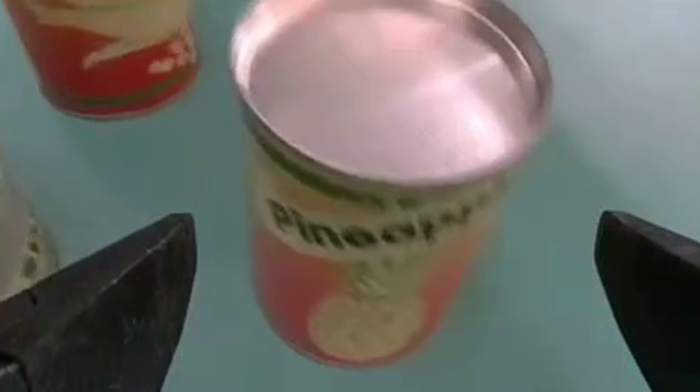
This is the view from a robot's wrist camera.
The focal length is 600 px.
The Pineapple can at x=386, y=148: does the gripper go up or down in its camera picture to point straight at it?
up
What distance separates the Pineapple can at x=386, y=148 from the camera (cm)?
11.3cm
